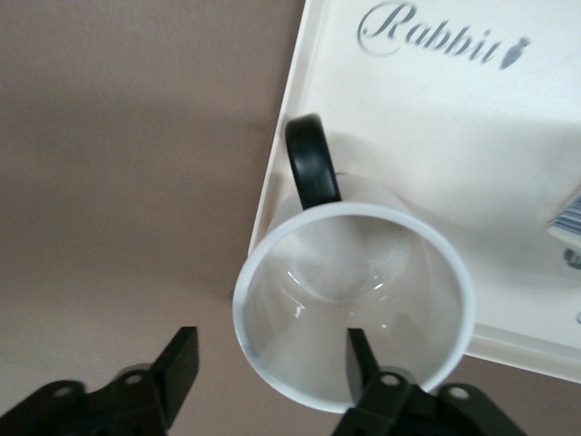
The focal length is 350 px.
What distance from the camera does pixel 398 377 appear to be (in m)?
0.113

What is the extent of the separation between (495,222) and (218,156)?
17.1 centimetres

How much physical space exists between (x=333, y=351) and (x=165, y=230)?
0.129 meters

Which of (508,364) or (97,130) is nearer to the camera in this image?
(97,130)

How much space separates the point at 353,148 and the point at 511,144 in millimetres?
88

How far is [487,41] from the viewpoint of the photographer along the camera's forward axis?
181mm

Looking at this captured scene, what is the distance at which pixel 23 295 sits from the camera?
250mm

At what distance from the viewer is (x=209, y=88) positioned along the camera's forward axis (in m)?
0.199

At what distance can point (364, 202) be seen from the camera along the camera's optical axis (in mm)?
125

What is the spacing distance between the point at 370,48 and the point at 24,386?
1.144ft

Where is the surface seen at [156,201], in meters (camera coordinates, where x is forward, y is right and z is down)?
(0.222, -0.086, -0.013)

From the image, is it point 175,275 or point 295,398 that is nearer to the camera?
point 295,398

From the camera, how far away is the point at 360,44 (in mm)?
185

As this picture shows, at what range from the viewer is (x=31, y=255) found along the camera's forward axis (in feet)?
0.786

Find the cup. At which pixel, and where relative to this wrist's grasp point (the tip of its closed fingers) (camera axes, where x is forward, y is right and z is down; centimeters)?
(353,303), offset (6.1, 4.9, -1.0)

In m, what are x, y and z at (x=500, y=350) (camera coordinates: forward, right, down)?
(0.234, 0.139, 0.086)

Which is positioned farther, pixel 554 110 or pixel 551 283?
pixel 551 283

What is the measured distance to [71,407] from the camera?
10.0 centimetres
